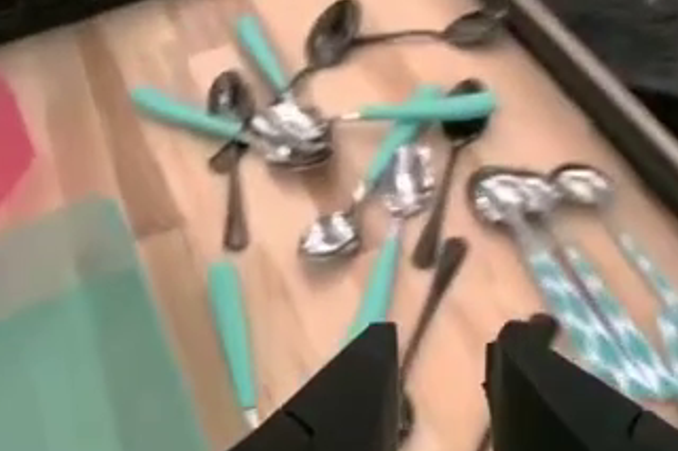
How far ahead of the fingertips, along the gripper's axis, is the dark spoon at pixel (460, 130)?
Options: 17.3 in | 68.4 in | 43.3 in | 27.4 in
17.3 in

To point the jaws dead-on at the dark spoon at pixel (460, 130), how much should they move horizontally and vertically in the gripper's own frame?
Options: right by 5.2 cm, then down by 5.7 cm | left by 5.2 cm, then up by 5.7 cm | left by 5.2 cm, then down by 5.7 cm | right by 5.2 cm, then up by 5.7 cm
right by 5.2 cm, then down by 5.7 cm

